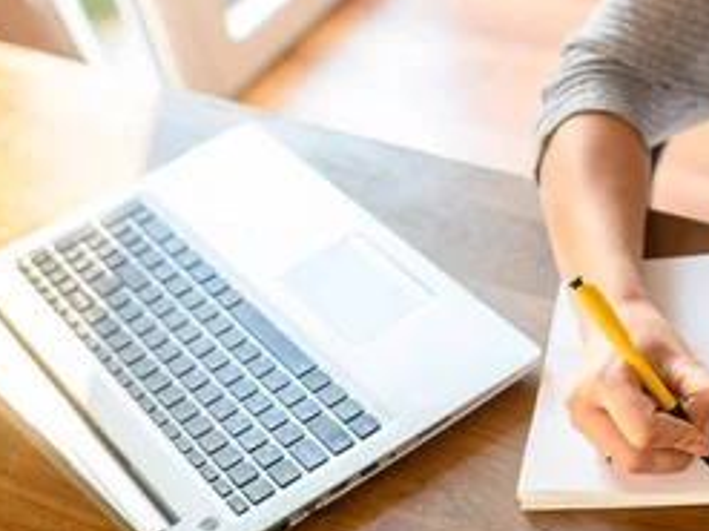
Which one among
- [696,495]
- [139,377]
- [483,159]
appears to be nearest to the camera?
[696,495]

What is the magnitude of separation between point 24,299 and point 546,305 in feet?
1.29

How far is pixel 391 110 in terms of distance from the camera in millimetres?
2560

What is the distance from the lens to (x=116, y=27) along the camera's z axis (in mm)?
2607

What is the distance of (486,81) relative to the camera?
257 cm

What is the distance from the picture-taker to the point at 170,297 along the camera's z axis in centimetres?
107

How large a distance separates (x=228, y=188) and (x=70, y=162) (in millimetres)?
173

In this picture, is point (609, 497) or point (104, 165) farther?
point (104, 165)

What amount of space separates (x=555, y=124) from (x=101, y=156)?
0.39m

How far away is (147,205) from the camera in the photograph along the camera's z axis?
3.79 feet

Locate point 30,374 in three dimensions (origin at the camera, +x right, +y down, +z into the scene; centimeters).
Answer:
(-22, 8, 104)

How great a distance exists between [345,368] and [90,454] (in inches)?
6.8

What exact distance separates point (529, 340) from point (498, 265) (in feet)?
0.28

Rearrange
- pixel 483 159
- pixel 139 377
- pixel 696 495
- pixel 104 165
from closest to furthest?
pixel 696 495 < pixel 139 377 < pixel 104 165 < pixel 483 159

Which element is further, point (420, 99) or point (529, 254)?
point (420, 99)

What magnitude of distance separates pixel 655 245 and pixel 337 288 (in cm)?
23

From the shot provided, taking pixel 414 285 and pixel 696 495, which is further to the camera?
pixel 414 285

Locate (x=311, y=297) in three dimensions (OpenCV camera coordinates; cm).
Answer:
(-3, 2, 104)

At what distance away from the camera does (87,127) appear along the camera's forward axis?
4.19 ft

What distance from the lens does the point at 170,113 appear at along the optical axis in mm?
1251

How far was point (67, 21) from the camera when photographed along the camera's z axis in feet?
7.83

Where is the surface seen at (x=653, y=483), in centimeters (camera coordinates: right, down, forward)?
(18, 13, 85)

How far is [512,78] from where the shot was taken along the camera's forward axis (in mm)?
2559
